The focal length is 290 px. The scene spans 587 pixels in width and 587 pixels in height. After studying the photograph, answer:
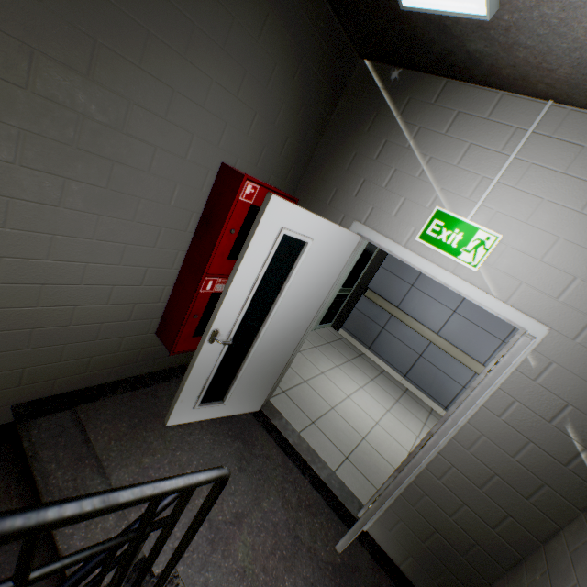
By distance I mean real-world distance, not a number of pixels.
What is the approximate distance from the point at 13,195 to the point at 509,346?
3013 mm

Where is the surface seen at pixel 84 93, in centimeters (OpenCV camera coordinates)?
(-101, -97, 142)

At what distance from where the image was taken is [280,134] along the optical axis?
7.80 feet

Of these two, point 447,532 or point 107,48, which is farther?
point 447,532

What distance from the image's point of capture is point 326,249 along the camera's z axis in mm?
2344

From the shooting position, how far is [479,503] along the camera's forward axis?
2.06m

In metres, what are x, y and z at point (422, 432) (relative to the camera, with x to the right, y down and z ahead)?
(1.90, 2.05, 4.32)

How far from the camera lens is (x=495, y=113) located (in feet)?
6.53

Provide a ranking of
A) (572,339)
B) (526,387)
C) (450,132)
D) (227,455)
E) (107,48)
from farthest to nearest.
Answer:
(227,455) → (450,132) → (526,387) → (572,339) → (107,48)

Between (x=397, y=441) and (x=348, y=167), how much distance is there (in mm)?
3412

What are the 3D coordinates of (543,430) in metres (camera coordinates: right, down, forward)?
(1.59, 0.87, 1.86)

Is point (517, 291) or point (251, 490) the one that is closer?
point (517, 291)

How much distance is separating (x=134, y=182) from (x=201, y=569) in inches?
93.9

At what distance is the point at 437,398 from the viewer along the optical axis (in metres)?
5.16

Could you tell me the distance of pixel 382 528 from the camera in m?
2.45

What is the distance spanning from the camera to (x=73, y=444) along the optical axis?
2.03m

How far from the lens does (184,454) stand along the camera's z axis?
7.68ft

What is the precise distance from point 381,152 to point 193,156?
58.7 inches

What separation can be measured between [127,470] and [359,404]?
3011 mm

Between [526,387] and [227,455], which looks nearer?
[526,387]

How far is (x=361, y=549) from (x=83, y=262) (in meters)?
2.97

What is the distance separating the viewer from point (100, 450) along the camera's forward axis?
208 centimetres

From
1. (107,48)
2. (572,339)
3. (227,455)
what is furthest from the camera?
(227,455)
